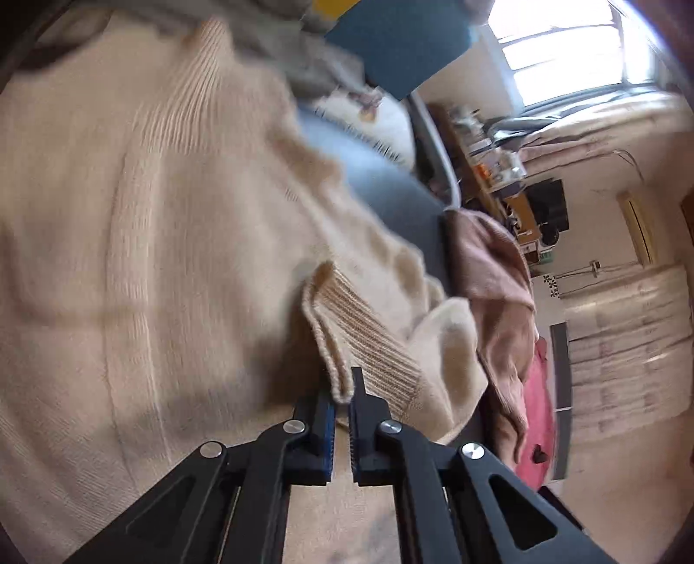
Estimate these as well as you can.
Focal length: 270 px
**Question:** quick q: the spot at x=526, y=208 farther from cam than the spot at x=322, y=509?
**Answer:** Yep

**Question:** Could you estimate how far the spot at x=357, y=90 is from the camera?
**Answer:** 44.8 cm

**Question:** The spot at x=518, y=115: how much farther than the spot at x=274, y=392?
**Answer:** 85.0 cm

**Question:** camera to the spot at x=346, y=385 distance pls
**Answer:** 10.8 cm

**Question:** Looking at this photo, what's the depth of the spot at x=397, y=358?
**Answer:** 14.5 cm

